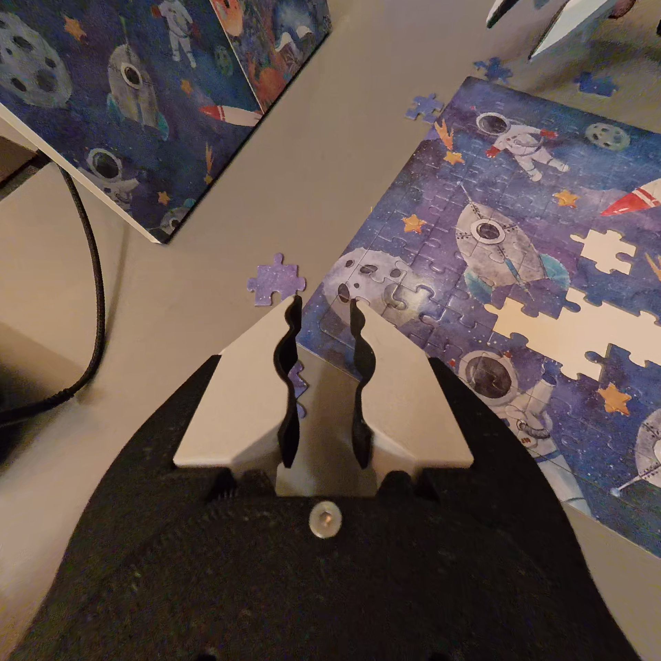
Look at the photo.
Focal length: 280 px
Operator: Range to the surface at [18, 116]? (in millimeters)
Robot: 126 millimeters.
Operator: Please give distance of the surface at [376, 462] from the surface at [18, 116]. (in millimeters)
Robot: 209 millimeters.
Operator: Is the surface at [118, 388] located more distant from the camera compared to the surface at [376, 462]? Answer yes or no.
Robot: Yes.
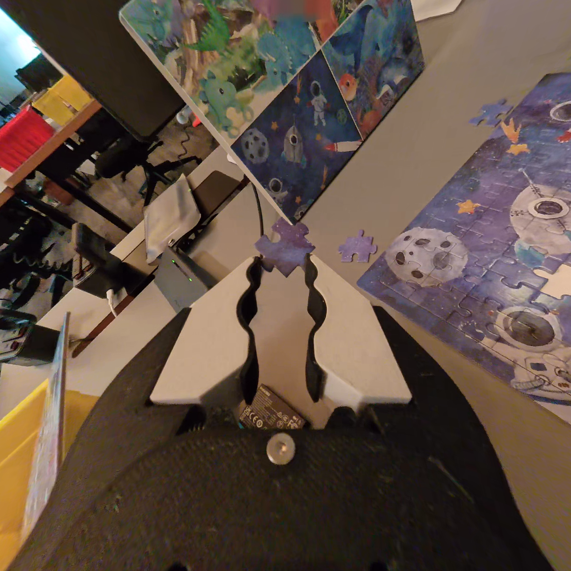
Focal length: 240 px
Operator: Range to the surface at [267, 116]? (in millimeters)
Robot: 242 millimeters.
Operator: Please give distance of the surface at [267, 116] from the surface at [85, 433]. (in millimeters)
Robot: 279 millimeters.
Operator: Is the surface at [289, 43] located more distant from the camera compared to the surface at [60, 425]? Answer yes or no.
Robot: Yes.
